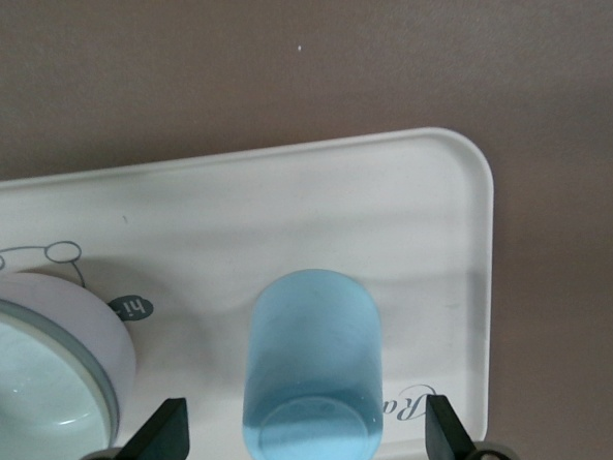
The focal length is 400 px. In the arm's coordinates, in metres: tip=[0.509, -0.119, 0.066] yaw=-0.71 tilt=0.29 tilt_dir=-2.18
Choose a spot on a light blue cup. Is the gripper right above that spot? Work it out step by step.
Light blue cup: pixel (313, 418)
Where the gripper would land: (308, 404)
Error right in the image ≈ 0.002 m
Error up in the image ≈ 0.010 m (measured in the arm's xy plane; from this camera angle, the point appears below the landing spot)
Image right, in the arm's axes = (cos(yaw), sin(yaw)) = (cos(-0.71), sin(-0.71)) = (0.758, -0.652)
Image up, in the arm's axes = (-sin(yaw), cos(yaw)) = (0.652, 0.758)
Move = error right · image right + error up · image up = 0.002 · (0.758, -0.652) + 0.010 · (0.652, 0.758) = (0.008, 0.006) m
Target = tip + move = (0.509, -0.119) + (0.008, 0.006) = (0.517, -0.113) m
Distance to move = √(0.008² + 0.006²) = 0.010 m
Lined up (within 0.02 m)? 0.010 < 0.02, so yes
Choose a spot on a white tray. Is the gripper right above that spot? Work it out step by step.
White tray: pixel (389, 211)
Where the gripper would land: (308, 404)
Error right in the image ≈ 0.042 m
Error up in the image ≈ 0.060 m
Image right, in the arm's axes = (cos(yaw), sin(yaw)) = (cos(-0.71), sin(-0.71)) = (0.758, -0.652)
Image up, in the arm's axes = (-sin(yaw), cos(yaw)) = (0.652, 0.758)
Move = error right · image right + error up · image up = 0.042 · (0.758, -0.652) + 0.060 · (0.652, 0.758) = (0.071, 0.018) m
Target = tip + move = (0.509, -0.119) + (0.071, 0.018) = (0.580, -0.101) m
Distance to move = √(0.071² + 0.018²) = 0.073 m
Lined up (within 0.02 m)? 0.073 ≥ 0.02, so no
